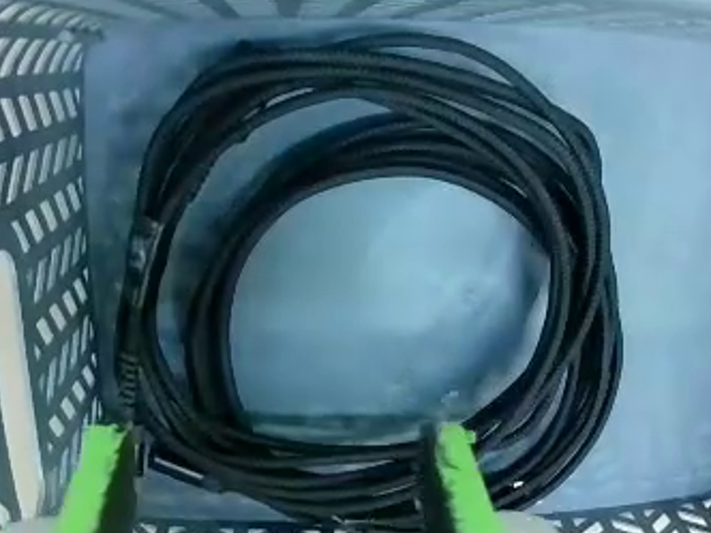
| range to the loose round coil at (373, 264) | 11.0 inches |
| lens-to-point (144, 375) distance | 10.6 inches |
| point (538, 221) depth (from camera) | 10.6 inches |
